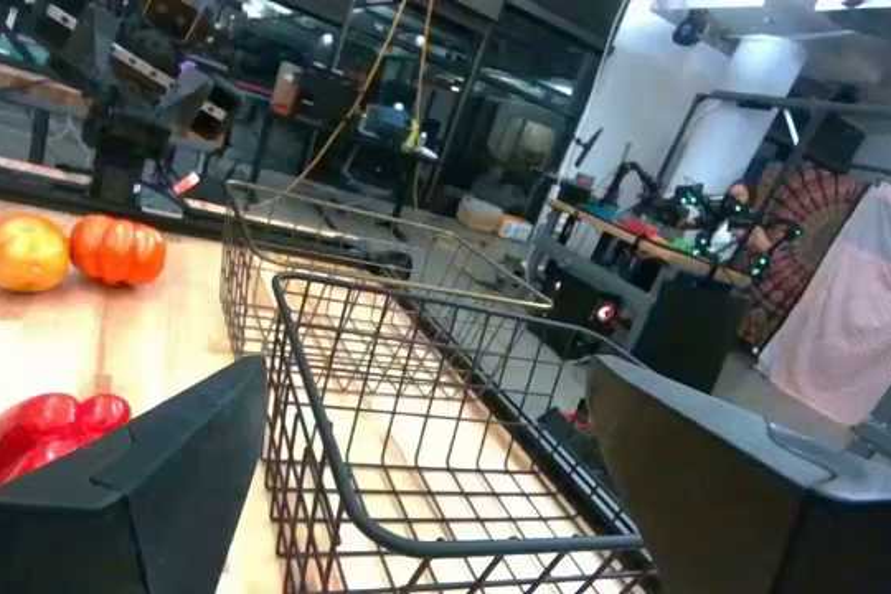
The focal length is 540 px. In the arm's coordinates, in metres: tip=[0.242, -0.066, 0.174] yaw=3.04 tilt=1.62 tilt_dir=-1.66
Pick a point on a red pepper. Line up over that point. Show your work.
Red pepper: pixel (50, 423)
Going straight down, the gripper lands: below the image
Gap right in the image ≈ -0.124 m
Gap up in the image ≈ 0.101 m
Image right, in the arm's axes = (cos(yaw), sin(yaw)) = (cos(3.04), sin(3.04)) = (-0.995, 0.101)
Image up, in the arm's axes = (-sin(yaw), cos(yaw)) = (-0.101, -0.995)
Move = gap right × image right + gap up × image up = -0.124 × (-0.995, 0.101) + 0.101 × (-0.101, -0.995) = (0.113, -0.113) m
Goal = tip + move = (0.242, -0.066) + (0.113, -0.113) = (0.355, -0.179) m
Length of the move = √(0.113² + (-0.113)²) = 0.160 m
Lined up already (within 0.02 m)? 0.160 ≥ 0.02, so no
